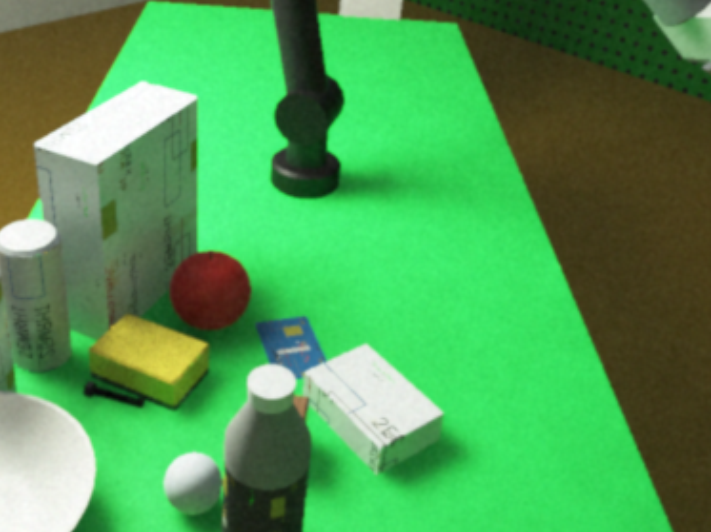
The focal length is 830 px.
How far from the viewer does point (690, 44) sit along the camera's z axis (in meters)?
0.86

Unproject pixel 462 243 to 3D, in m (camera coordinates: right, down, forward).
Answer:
(0.125, -0.028, 0.991)

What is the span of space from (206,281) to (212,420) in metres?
0.13

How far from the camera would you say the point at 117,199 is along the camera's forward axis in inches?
28.23

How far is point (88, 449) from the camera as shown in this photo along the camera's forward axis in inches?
24.77

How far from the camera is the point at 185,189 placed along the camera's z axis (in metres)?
0.83

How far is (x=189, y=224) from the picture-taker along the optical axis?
861mm

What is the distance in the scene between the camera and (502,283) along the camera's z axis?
0.93 meters

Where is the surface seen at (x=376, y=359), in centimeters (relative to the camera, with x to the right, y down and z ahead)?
(1.8, 8.3, 76.1)

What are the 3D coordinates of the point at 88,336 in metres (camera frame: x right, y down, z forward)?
(-0.254, 0.066, 0.790)

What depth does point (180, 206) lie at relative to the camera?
2.721 ft

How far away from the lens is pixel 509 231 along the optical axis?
1.02 metres

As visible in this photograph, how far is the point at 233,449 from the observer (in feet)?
1.79
